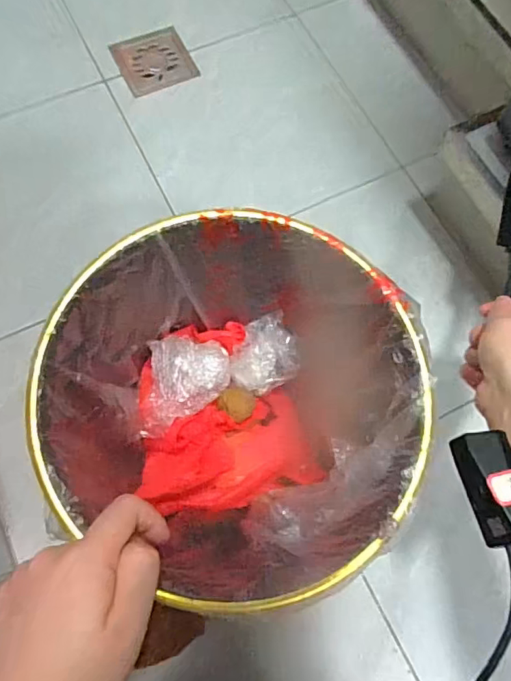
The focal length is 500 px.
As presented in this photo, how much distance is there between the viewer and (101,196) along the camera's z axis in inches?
24.02

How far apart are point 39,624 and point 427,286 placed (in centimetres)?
50.2

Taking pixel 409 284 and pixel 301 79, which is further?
pixel 301 79

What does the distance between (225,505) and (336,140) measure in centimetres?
47.6

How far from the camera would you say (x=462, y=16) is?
0.563 metres

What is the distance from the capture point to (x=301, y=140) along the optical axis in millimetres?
638

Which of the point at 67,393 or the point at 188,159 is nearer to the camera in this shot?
the point at 67,393

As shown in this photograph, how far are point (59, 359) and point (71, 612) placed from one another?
141 mm

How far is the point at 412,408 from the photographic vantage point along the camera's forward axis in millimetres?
295

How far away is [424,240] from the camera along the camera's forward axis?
60.0 centimetres

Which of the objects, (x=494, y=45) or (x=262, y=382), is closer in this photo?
(x=262, y=382)

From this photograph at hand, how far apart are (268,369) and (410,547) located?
252 millimetres

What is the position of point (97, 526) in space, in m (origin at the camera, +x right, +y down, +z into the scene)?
(-0.081, 0.095, 0.255)

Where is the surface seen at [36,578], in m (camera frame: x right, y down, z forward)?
(-0.107, 0.115, 0.242)

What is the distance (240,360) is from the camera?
0.412 metres

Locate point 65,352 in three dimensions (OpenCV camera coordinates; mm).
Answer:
(-118, 7, 310)

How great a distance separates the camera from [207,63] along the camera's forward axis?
67.4cm

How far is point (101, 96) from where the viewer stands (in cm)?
63.1

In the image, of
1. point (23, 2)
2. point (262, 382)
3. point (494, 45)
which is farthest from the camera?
point (23, 2)

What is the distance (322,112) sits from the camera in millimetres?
649

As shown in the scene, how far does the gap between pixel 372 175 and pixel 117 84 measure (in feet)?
1.152

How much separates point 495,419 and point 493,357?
0.045 meters

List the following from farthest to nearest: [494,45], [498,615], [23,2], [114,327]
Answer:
[23,2] > [494,45] > [498,615] > [114,327]
